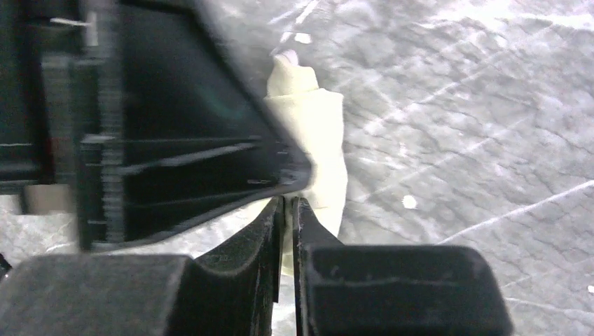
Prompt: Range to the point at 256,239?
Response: 9 centimetres

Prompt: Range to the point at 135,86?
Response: 8 centimetres

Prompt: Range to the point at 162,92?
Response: 8 centimetres

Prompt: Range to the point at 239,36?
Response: 19 centimetres

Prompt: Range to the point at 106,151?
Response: 8 centimetres

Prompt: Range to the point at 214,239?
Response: 19 centimetres

